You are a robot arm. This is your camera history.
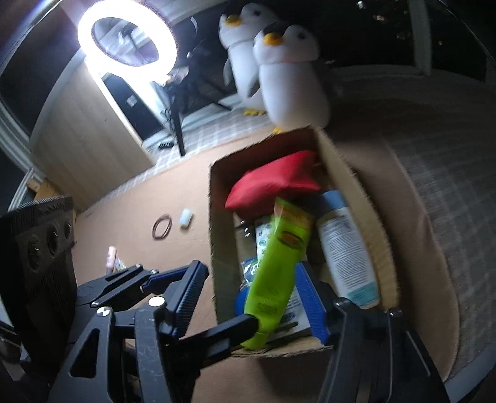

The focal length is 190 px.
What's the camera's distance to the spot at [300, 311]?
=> About 177 millimeters.
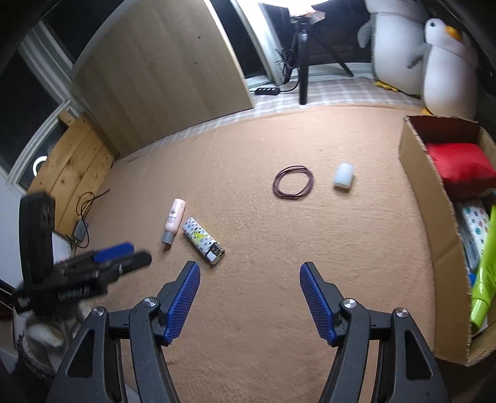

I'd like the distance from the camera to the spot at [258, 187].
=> About 255 millimeters.
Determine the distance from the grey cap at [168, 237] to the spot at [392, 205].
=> About 293 millimeters.
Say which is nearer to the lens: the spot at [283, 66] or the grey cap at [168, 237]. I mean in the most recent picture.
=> The grey cap at [168, 237].
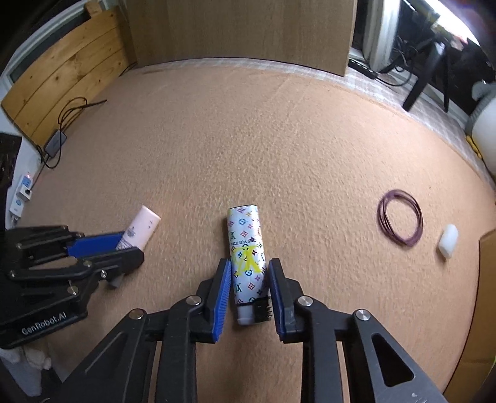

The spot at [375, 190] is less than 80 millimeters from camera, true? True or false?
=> False.
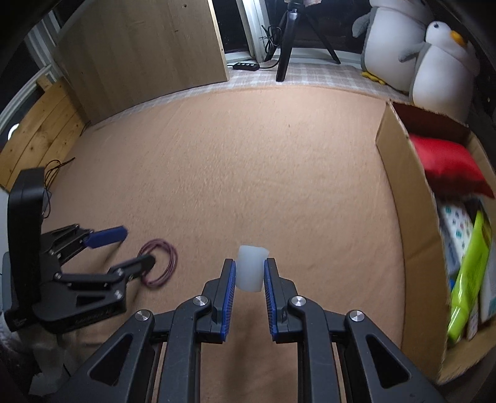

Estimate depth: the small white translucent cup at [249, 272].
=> About 122 millimeters.
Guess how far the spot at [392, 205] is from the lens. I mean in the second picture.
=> About 168 millimeters.
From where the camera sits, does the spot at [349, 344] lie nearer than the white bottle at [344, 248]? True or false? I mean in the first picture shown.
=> True.
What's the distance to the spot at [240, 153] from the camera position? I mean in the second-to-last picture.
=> About 171 millimeters.
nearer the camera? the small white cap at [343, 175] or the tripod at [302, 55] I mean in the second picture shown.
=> The small white cap.
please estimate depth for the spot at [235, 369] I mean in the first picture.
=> About 180 millimeters.
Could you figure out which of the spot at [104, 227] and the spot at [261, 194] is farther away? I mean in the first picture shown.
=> The spot at [104, 227].
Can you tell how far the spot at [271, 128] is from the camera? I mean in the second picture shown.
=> About 311 millimeters.
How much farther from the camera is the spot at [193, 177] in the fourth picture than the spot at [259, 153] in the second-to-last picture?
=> 51 millimeters.
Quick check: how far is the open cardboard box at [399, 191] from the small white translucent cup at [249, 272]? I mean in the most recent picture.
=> About 155 millimeters.
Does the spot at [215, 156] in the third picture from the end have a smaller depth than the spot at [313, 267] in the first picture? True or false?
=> False.
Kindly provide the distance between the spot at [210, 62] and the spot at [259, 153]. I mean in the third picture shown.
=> About 281 millimeters.
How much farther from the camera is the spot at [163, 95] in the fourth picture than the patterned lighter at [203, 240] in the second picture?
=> 139 millimeters.
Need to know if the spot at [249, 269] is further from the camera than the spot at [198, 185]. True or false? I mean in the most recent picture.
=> False.
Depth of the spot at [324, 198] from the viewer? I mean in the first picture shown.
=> About 213 millimeters.
